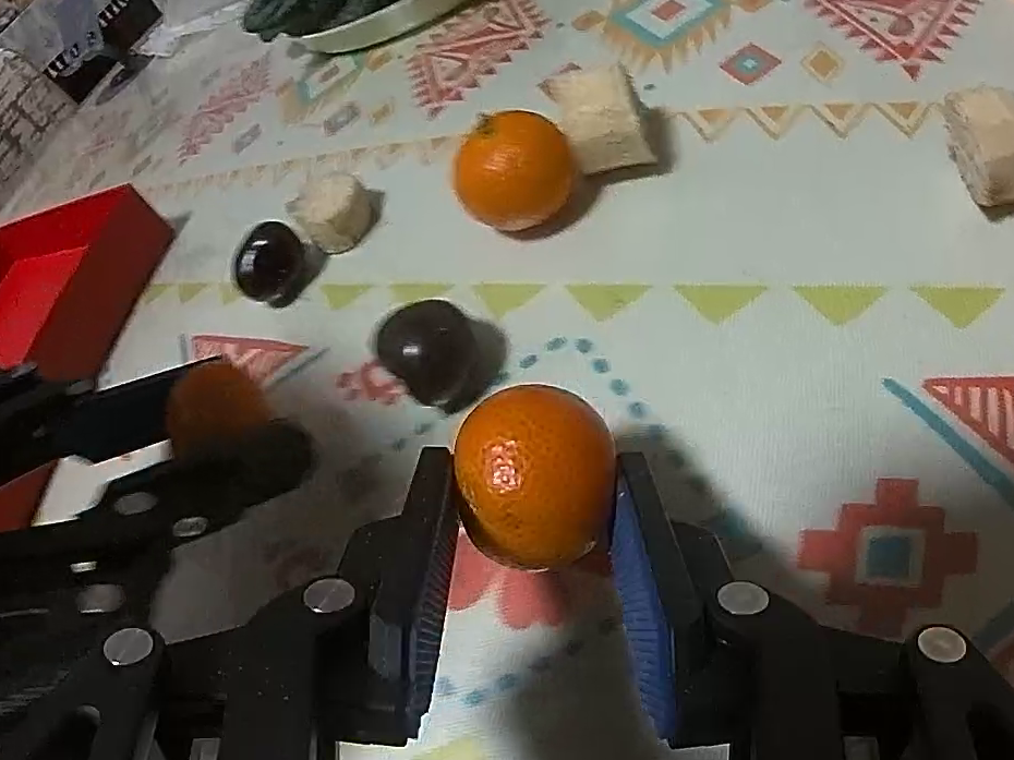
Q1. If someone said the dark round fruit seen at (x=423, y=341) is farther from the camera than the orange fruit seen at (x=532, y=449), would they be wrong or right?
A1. right

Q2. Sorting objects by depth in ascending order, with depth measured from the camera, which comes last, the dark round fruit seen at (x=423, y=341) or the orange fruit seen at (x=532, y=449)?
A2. the dark round fruit

